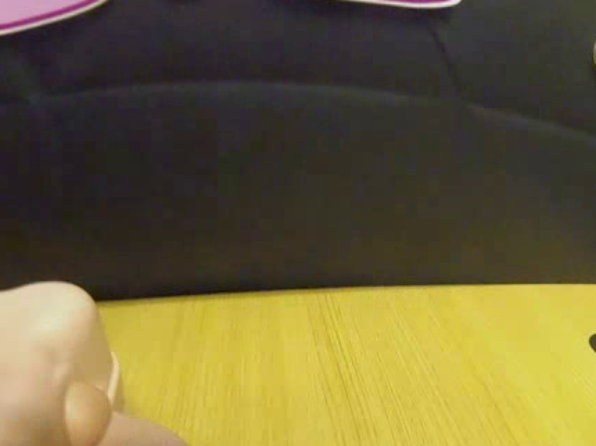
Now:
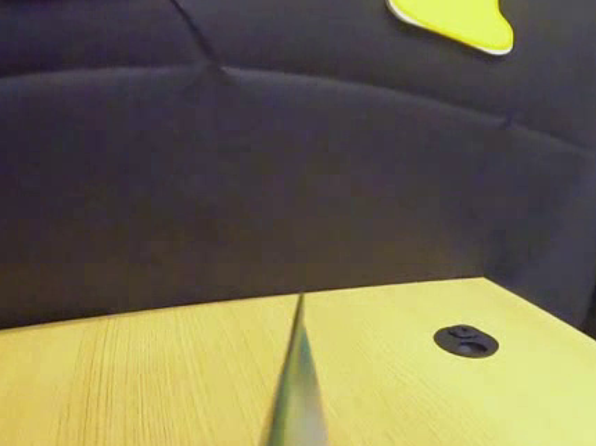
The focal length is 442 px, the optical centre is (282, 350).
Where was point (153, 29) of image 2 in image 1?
[419, 53]
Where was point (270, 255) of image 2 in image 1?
[476, 256]
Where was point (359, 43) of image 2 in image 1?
[569, 91]
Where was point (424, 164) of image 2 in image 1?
out of view
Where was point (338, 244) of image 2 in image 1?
[526, 252]
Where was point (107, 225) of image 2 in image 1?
[358, 218]
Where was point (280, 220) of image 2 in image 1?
[490, 229]
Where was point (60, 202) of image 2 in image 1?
[322, 194]
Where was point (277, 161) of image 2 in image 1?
[499, 182]
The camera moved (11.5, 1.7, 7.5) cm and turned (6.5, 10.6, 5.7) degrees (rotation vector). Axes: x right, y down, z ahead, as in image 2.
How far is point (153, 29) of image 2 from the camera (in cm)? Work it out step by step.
Match in image 1: (419, 53)
Lens distortion: too large to triangulate
Depth ≈ 21.4 cm
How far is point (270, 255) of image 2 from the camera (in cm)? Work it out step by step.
Match in image 1: (476, 256)
Lens distortion: too large to triangulate
Depth ≈ 36.2 cm
